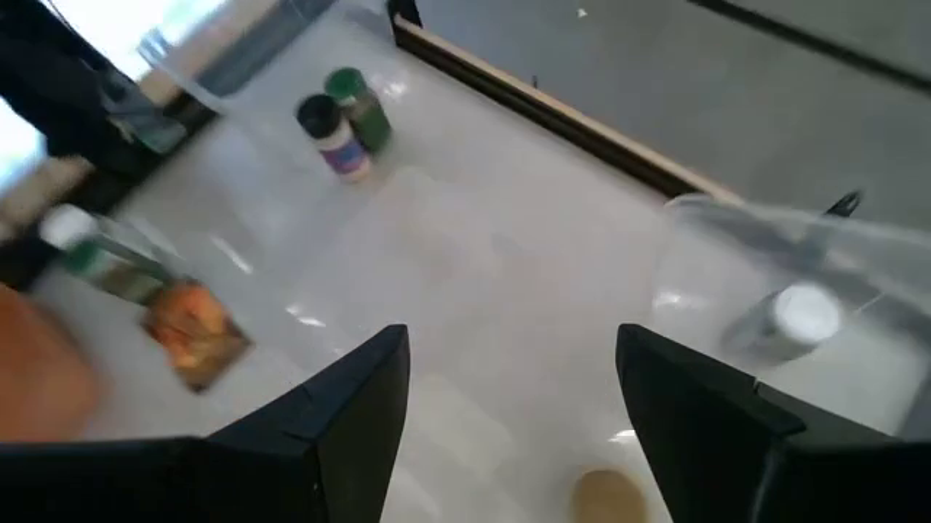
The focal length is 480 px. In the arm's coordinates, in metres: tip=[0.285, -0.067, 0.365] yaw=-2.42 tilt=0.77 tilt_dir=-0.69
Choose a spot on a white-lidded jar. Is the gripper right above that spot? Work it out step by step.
White-lidded jar: at (793, 320)
Spot straight below the gripper: (547, 435)
Offset right in the picture ≈ 0.190 m
Offset up in the picture ≈ 0.075 m
Picture right, in the arm's axes = (cos(yaw), sin(yaw)) = (cos(-2.42), sin(-2.42)) = (-0.751, -0.661)
Picture up, in the arm's axes = (-sin(yaw), cos(yaw)) = (0.661, -0.751)
Move = offset right × picture right + offset up × picture up = 0.190 × (-0.751, -0.661) + 0.075 × (0.661, -0.751) = (-0.093, -0.182) m
Goal = tip + move = (0.285, -0.067) + (-0.093, -0.182) = (0.192, -0.249) m
Distance to move = √((-0.093)² + (-0.182)²) = 0.204 m
Lined up (within 0.02 m)? 0.204 ≥ 0.02, so no
